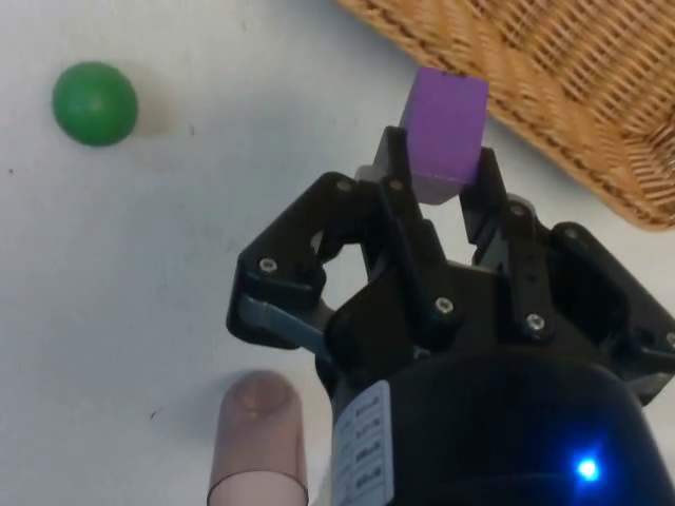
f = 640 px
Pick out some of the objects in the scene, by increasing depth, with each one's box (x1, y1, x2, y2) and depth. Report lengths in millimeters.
green ball: [52, 62, 138, 147], 331 mm
brown wicker basket: [338, 0, 675, 230], 369 mm

